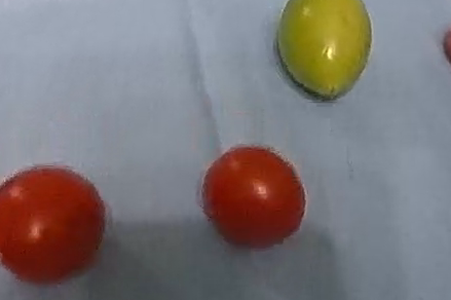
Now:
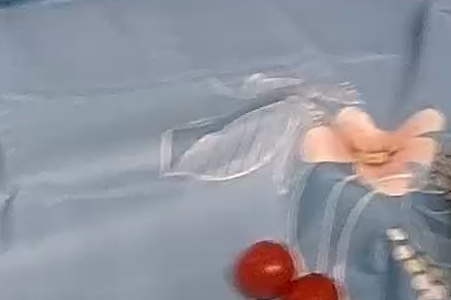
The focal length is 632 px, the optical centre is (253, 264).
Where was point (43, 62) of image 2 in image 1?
out of view
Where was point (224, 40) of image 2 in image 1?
out of view
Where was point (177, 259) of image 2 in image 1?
[377, 13]
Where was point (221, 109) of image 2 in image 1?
out of view
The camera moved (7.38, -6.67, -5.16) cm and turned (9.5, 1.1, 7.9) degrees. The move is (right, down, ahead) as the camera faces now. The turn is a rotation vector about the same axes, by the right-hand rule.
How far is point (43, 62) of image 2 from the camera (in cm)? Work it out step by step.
Same point in image 1: out of view, so can't triangulate
Depth ≈ 42.2 cm
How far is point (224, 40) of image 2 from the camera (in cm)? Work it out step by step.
Same point in image 1: out of view, so can't triangulate
Depth ≈ 46.3 cm
